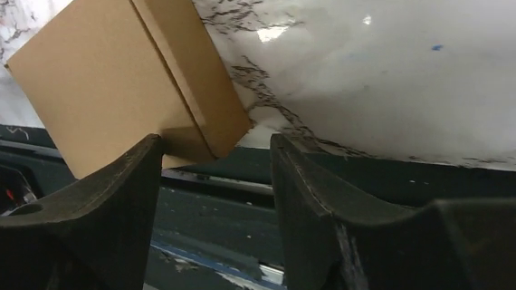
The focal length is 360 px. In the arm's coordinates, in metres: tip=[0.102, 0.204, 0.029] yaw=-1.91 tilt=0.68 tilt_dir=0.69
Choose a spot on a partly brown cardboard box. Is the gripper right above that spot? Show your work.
Partly brown cardboard box: at (127, 66)
Going straight down, the gripper lands at: (214, 140)
Error right in the picture ≈ -0.034 m
Error up in the picture ≈ 0.029 m
Picture right, in the arm's axes = (cos(yaw), sin(yaw)) = (cos(-1.91), sin(-1.91)) = (-0.333, -0.943)
Picture up, in the arm's axes = (-sin(yaw), cos(yaw)) = (0.943, -0.333)
Move = error right × picture right + error up × picture up = -0.034 × (-0.333, -0.943) + 0.029 × (0.943, -0.333) = (0.039, 0.022) m
Target = tip + move = (0.102, 0.204) + (0.039, 0.022) = (0.141, 0.226) m
Distance to move = √(0.039² + 0.022²) = 0.045 m
Lined up (within 0.02 m)? 0.045 ≥ 0.02, so no
